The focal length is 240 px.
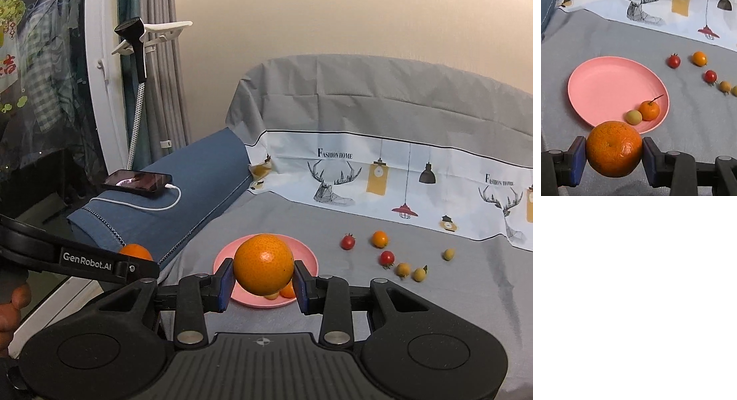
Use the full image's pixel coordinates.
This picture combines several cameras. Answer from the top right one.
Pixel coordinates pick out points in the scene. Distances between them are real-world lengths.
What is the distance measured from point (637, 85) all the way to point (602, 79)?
2.95 inches

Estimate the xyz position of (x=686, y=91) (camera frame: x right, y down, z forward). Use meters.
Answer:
(0.109, -0.015, 0.540)

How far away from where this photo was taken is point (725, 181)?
80 millimetres

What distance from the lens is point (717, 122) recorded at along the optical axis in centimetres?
49.7

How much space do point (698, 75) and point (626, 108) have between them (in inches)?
9.35

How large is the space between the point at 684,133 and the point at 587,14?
42.6 centimetres

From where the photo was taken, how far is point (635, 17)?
2.261 feet

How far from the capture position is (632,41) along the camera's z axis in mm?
615

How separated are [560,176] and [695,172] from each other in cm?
5.6

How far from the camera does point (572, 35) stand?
0.549 m

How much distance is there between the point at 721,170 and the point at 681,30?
67.4 cm

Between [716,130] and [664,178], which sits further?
[716,130]

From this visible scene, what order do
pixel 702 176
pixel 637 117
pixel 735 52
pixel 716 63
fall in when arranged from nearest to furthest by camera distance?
1. pixel 702 176
2. pixel 637 117
3. pixel 716 63
4. pixel 735 52

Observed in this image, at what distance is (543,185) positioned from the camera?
0.072 meters

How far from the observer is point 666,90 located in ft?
1.731

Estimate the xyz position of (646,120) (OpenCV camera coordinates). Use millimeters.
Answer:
(14, 43, 443)

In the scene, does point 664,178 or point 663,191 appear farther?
point 663,191

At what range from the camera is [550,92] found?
0.426 metres

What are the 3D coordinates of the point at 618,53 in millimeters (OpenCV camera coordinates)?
(-49, -109, 567)

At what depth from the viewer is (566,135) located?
1.255 feet

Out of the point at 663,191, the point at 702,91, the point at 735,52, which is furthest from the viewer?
the point at 735,52

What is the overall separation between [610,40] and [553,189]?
1.818ft

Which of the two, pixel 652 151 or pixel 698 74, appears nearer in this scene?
pixel 652 151
